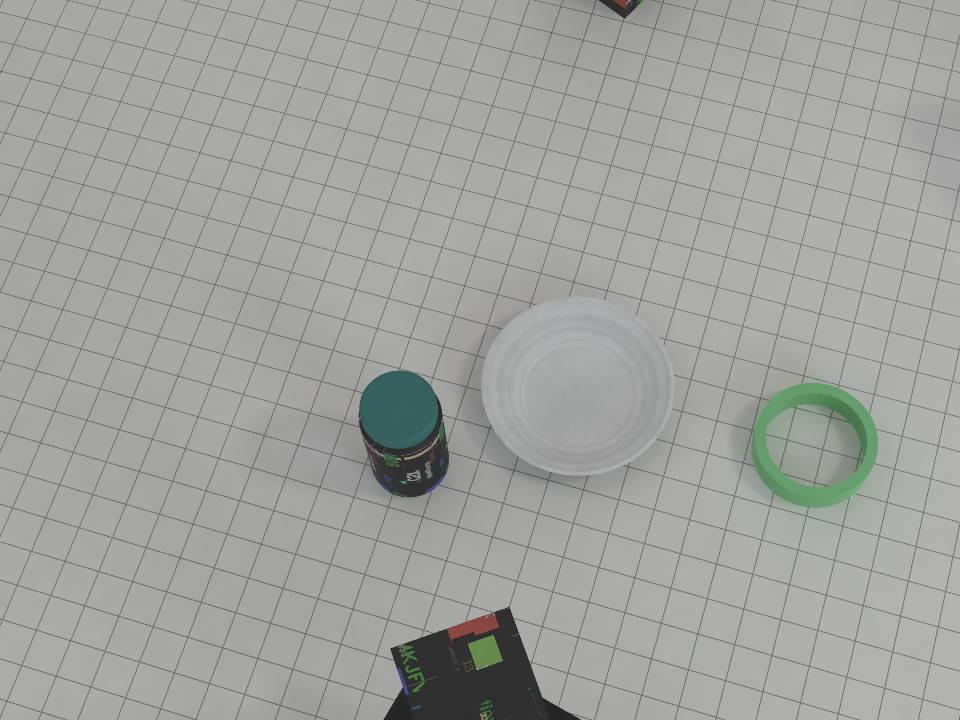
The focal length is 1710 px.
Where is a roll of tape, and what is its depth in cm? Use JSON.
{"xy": [832, 402], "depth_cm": 131.3}
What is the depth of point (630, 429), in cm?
131.5
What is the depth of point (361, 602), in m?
1.28
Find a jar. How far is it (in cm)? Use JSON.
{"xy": [404, 433], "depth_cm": 120.1}
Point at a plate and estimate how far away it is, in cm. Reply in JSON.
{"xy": [578, 386], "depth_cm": 133.6}
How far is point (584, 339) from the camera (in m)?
1.35
